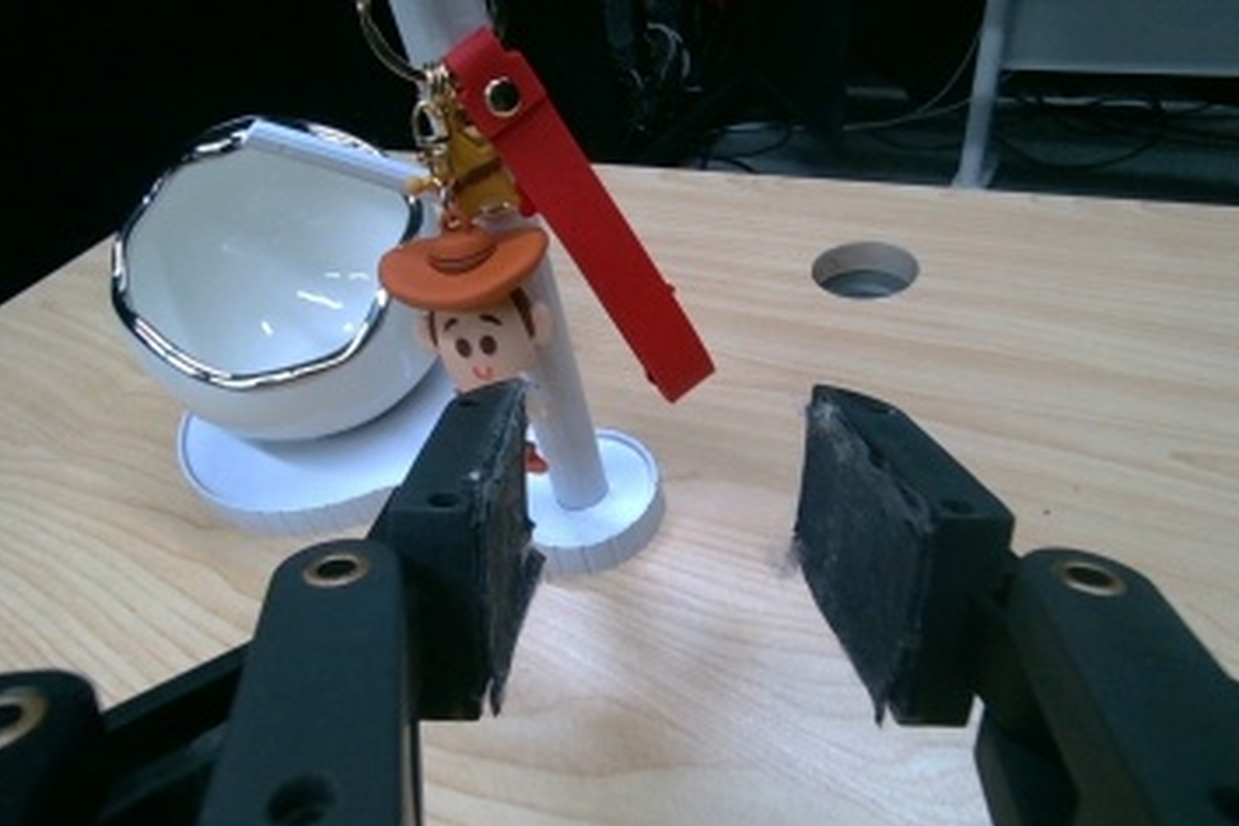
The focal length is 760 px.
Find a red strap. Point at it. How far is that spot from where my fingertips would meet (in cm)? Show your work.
Where the fingertips would meet: at (664, 463), depth ≈ 11.2 cm
Red strap: at (540, 152), depth ≈ 17.3 cm
Forward = object depth - fingertip depth = 17.3 - 11.2 = 6.1 cm
Right of the fingertips ≈ -2.3 cm
Down from the fingertips ≈ -6.7 cm
Distance = √(forward² + right² + down²) = √(6.1² + (-2.3)² + (-6.7)²) = 9.3 cm
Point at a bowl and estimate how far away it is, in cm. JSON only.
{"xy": [267, 327], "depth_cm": 35.1}
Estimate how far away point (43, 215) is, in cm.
99.1
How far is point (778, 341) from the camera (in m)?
0.345
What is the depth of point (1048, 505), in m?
0.257
